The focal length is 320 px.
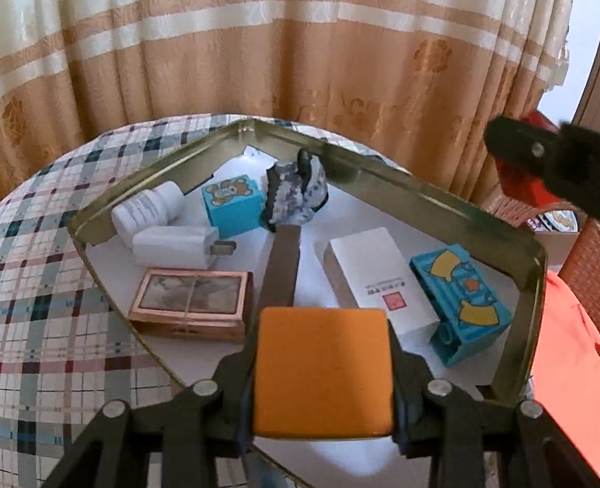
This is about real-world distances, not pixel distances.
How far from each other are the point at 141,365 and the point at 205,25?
1.363 ft

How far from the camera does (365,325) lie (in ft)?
0.291

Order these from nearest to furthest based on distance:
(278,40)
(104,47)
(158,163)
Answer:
(158,163) → (104,47) → (278,40)

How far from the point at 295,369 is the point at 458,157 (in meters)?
0.657

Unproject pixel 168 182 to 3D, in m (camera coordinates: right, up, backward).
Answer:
(-0.108, 0.051, -0.239)

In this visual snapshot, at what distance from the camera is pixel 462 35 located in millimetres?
442

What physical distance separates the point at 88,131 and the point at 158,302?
42.4 cm

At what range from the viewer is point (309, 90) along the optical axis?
1.508ft

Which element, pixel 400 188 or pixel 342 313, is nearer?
pixel 342 313

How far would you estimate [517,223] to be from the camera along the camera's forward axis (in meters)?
0.347

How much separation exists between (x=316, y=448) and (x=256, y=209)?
166 mm

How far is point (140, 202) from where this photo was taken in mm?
213

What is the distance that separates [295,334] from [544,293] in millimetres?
156

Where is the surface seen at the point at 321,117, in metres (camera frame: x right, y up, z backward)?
(0.034, 0.213, -0.501)

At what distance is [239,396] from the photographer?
0.251 ft

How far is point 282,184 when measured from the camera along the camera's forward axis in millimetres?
236

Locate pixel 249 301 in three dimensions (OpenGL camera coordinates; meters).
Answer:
(-0.030, -0.034, -0.183)

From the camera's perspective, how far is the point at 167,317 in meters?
0.165

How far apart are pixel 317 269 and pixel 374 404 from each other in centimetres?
14.4

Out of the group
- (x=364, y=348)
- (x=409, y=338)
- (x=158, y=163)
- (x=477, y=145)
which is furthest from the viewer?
(x=477, y=145)

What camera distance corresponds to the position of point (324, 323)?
90 mm

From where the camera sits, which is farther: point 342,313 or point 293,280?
point 293,280

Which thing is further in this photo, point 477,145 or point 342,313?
point 477,145
